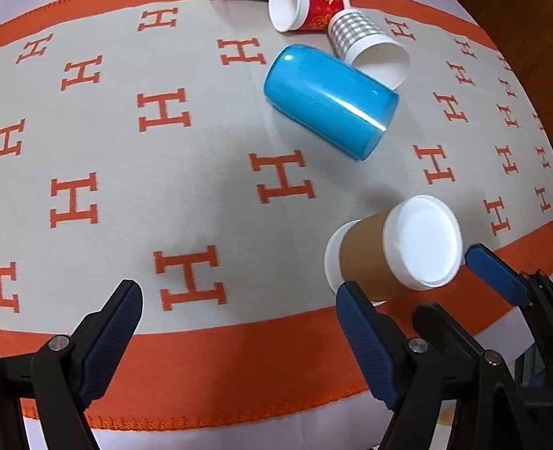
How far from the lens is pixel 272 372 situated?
0.648ft

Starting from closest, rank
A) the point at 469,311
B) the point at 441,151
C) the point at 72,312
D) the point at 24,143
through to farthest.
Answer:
the point at 72,312 < the point at 24,143 < the point at 469,311 < the point at 441,151

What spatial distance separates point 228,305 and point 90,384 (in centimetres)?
14.5

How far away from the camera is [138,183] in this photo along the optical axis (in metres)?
0.213

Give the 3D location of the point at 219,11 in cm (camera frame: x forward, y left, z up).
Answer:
(28.6, 6.1, 26.6)

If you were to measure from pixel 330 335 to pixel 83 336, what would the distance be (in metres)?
0.182

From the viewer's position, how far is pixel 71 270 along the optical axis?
183 mm

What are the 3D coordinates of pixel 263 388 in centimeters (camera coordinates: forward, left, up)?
(19.3, 0.6, -12.2)

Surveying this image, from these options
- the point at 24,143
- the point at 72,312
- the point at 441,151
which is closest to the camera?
the point at 72,312

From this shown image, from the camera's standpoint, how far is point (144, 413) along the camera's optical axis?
0.168 metres

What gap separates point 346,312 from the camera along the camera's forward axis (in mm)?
112

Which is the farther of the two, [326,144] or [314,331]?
[326,144]

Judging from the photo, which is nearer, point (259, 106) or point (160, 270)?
point (160, 270)

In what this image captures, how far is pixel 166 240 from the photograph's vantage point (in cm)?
20.7

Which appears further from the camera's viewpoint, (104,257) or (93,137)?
(93,137)

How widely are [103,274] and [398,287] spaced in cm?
20.5

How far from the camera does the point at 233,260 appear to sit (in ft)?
0.700

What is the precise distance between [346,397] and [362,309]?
0.152 m

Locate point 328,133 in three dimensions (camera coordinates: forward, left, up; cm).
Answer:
(23.0, -4.5, 7.4)

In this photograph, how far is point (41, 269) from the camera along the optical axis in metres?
0.177

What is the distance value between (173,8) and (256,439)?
1.533 ft

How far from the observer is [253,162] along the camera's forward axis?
0.780 ft

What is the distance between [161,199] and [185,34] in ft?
0.665
